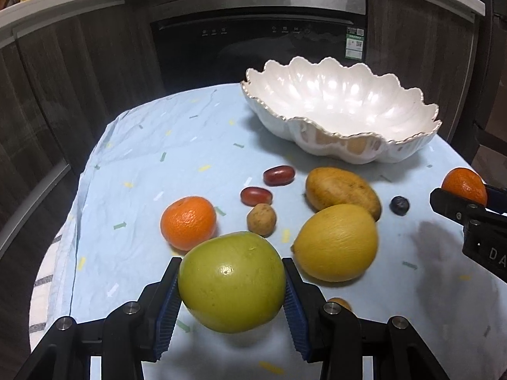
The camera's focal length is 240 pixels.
> the green apple located at <232, 277> broader than 2 centimetres
Answer yes or no.
Yes
> Estimate the distance between the camera and the white scalloped bowl located at <353, 115>. Round it. Write numbers in words.
Thirty-three centimetres
> please estimate depth for the black appliance located at <209, 38>
Round it. Write numbers in words.
Fifty-three centimetres
